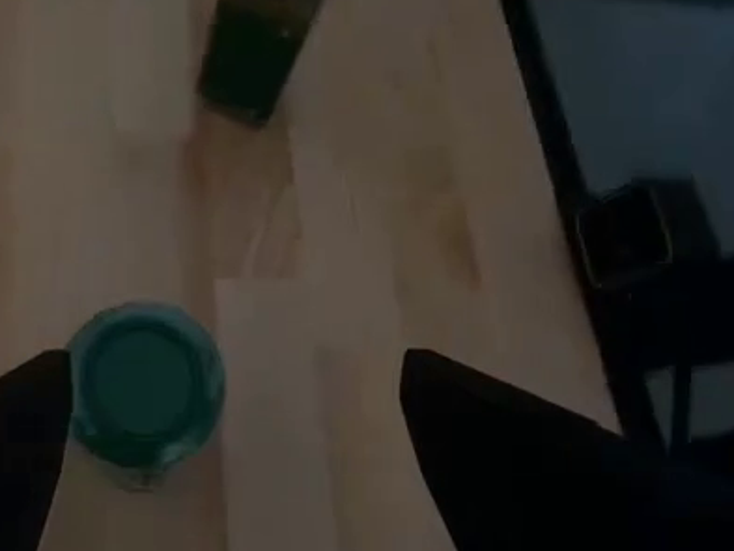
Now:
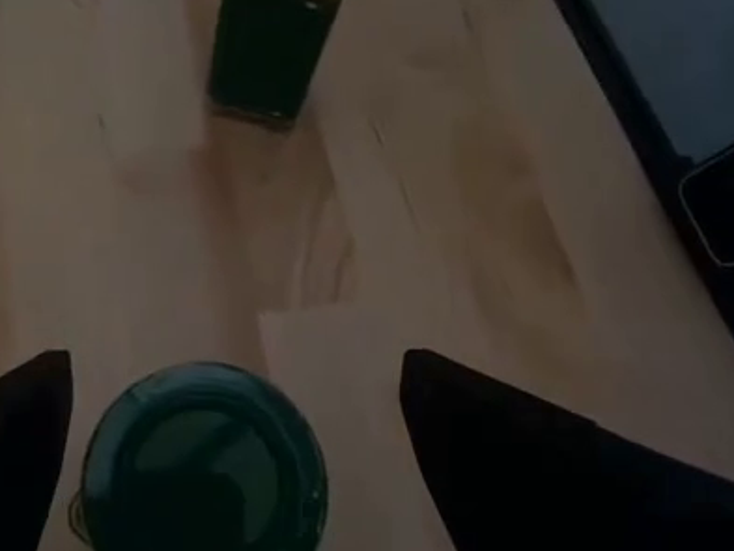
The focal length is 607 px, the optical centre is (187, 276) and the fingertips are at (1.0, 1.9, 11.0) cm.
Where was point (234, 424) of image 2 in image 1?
[166, 347]
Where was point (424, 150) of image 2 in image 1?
[373, 158]
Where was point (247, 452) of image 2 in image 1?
[172, 366]
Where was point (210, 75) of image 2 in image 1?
[200, 75]
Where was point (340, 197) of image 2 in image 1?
[296, 189]
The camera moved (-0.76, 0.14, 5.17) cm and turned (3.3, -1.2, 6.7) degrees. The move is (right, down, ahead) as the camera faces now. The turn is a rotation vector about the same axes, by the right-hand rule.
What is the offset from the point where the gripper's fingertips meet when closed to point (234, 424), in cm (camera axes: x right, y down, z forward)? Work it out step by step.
Same point in image 1: (166, 347)
Lens distortion: small
Corrected for the turn = (166, 347) rotated by (-3.3, 1.2, -6.7) degrees = (189, 384)
Disparity in x = 189 - 234 = -45 px
Pixels from centre = 189 - 187 = 2 px
Depth = (focal length * move right - pixels from centre * move ahead) / disparity = (607 * (-0.76) - 2 * 5.17) / (-45) = (-461.32 - 10.34) / (-45) = -471.66 / (-45) = 10.5 cm
Right of the camera = (x - centre x) * depth / focal length = (234 - 187) * 10.5 / 607 = 0.8 cm
Down from the camera = (y - centre y) * depth / focal length = (424 - 276) * 10.5 / 607 = 2.6 cm
From the fingertips = (right, down, depth) - fingertips = (0.8, 2.6, 10.5) - (1.0, 1.9, 11.0) = (-0.2, 0.7, -0.5) cm
Between the fingers? yes
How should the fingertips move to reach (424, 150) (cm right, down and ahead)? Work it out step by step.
Same point in image 1: (373, 158)
Lens distortion: small
Corrected for the turn = (373, 158) rotated by (-3.3, 1.2, -6.7) degrees = (372, 172)
Disparity in x = 372 - 424 = -52 px
Pixels from centre = 372 - 187 = 185 px
Depth = (focal length * move right - pixels from centre * move ahead) / disparity = (607 * (-0.76) - 185 * 5.17) / (-52) = (-461.32 - 956.45) / (-52) = -1417.77 / (-52) = 27.3 cm
Right of the camera = (x - centre x) * depth / focal length = (424 - 187) * 27.3 / 607 = 10.7 cm
Down from the camera = (y - centre y) * depth / focal length = (150 - 276) * 27.3 / 607 = -5.7 cm
From the fingertips = (right, down, depth) - fingertips = (10.7, -5.7, 27.3) - (1.0, 1.9, 11.0) = (9.7, -7.6, 16.3) cm
Between the fingers? no
